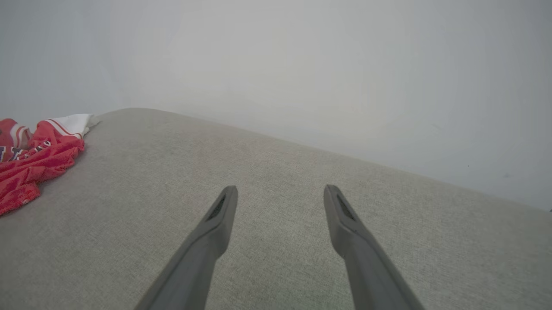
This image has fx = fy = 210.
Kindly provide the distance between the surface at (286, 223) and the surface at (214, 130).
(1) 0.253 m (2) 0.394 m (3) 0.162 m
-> 1
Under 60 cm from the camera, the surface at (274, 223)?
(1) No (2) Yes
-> 2
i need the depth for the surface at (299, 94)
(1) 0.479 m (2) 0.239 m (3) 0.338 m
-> 1
